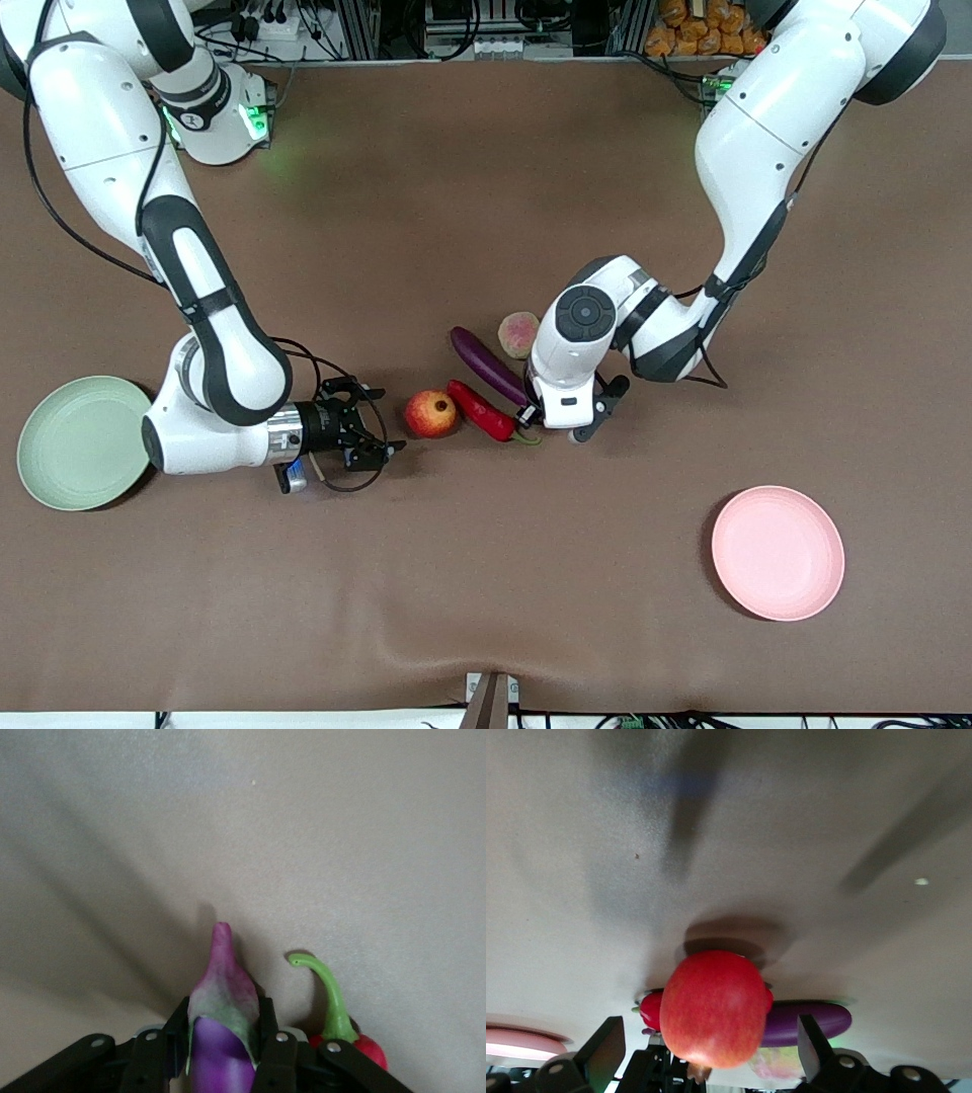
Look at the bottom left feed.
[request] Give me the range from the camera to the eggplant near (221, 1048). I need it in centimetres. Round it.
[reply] I'd say 11 cm.
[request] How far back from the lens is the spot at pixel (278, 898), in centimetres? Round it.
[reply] About 14 cm.
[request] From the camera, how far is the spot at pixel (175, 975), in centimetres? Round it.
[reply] Close to 15 cm.
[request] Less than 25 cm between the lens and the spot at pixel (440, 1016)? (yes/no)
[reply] yes
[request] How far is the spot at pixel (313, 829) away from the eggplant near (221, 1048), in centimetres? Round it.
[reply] Roughly 10 cm.
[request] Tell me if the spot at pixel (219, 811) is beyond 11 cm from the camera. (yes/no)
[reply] yes
